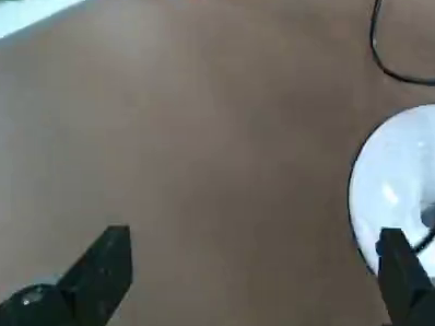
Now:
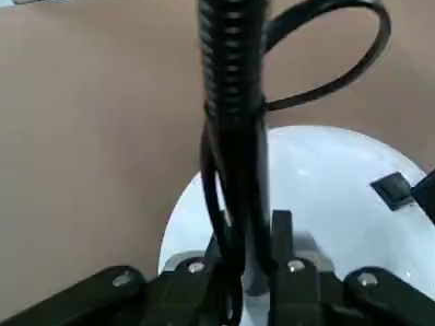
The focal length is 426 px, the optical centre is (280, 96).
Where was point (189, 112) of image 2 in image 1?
[349, 76]
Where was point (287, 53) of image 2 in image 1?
[416, 14]
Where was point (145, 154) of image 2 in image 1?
[325, 114]
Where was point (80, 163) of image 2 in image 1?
[281, 124]
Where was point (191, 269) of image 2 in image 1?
on the gripper
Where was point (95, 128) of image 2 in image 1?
[283, 95]
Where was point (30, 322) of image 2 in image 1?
on the gripper
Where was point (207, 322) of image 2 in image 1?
on the gripper
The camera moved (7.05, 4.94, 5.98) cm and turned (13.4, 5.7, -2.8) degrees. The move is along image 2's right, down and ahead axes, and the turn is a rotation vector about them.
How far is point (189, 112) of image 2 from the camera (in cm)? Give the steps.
Same point in image 1: (349, 76)
Lens distortion: small
Without the rotation = (349, 76) rotated by (-13.4, -5.7, 2.8) degrees = (305, 179)
Disparity in x = 305 − 189 = 116 px
Pixels from centre = 305 − 280 = 25 px
Depth = (focal length × move right − pixels from centre × move ahead) ÷ disparity = (426 × 7.05 − 25 × 5.98) ÷ 116 = (3003.3 − 149.5) ÷ 116 = 2853.8 ÷ 116 = 24.6 cm
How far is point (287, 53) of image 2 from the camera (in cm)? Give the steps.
Same point in image 1: (416, 14)
Lens distortion: small
Without the rotation = (416, 14) rotated by (-13.4, -5.7, 2.8) degrees = (370, 121)
Disparity in x = 370 − 287 = 83 px
Pixels from centre = 370 − 280 = 90 px
Depth = (focal length × move right − pixels from centre × move ahead) ÷ disparity = (426 × 7.05 − 90 × 5.98) ÷ 83 = (3003.3 − 538.2) ÷ 83 = 2465.1 ÷ 83 = 29.7 cm
